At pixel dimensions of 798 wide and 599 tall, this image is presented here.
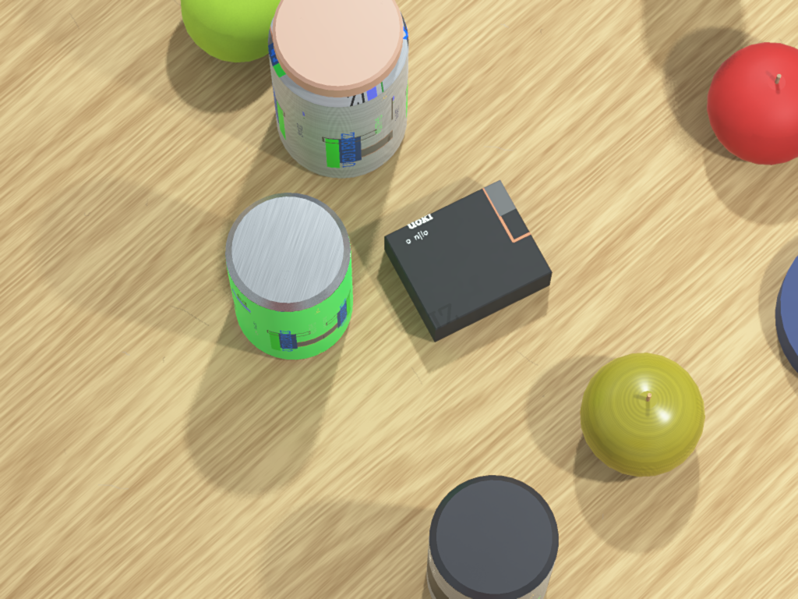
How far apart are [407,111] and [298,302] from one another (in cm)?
20.8

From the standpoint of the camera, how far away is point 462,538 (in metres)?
1.450

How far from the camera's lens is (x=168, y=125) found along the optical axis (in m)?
1.643

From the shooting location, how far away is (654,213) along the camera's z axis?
64.03 inches

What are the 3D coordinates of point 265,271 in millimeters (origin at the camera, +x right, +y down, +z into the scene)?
(-78, -17, 1498)

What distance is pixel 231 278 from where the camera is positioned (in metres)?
1.502

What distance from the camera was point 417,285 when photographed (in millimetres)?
1582

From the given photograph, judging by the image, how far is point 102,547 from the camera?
5.118 ft

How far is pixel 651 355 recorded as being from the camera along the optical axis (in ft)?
5.060

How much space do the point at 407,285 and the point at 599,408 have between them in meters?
0.152

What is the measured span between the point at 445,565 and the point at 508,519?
45mm

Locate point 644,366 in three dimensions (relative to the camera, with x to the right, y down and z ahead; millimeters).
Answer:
(147, 40, 1529)

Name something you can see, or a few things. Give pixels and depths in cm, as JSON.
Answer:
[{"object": "can", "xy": [492, 541], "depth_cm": 145.0}]

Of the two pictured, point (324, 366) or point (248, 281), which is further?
point (324, 366)

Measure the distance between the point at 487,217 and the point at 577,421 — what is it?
139 millimetres

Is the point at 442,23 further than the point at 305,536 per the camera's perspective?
Yes

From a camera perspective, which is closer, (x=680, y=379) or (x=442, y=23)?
(x=680, y=379)

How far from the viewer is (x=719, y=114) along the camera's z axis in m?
1.593
